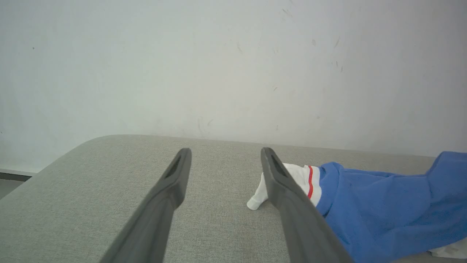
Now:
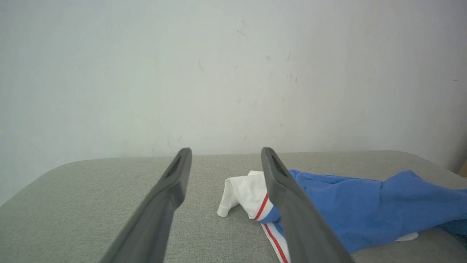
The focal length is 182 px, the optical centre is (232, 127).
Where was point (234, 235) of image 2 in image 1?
[269, 227]
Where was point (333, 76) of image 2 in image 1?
[384, 68]
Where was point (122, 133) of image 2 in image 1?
[155, 112]
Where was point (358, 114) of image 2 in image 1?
[406, 114]
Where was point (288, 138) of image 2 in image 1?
[323, 133]
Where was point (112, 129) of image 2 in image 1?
[146, 107]
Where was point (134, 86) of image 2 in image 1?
[170, 66]
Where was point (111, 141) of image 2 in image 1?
[145, 118]
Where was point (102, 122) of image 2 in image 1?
[138, 99]
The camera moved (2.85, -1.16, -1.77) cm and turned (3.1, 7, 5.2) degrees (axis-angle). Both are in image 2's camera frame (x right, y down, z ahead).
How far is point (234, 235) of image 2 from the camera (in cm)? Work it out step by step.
In image 1: (269, 227)
Lens distortion: small
Corrected for the turn = (269, 227) rotated by (-3.1, -7, -5.2) degrees = (256, 235)
Shift in x = 256 − 234 = 22 px
Pixels from centre = 256 − 232 = 24 px
Depth = (focal length × move right − pixels from centre × move ahead) ÷ shift = (182 × 2.85 − 24 × (-1.77)) ÷ 22 = (518.7 − (-42.48)) ÷ 22 = 561.18 ÷ 22 = 25.5 cm
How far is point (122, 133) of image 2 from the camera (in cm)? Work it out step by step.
In image 1: (155, 112)
Lens distortion: small
Corrected for the turn = (155, 112) rotated by (-3.1, -7, -5.2) degrees = (127, 130)
Shift in x = 127 − 122 = 5 px, too small to triangulate
Depth ≈ 58.6 cm
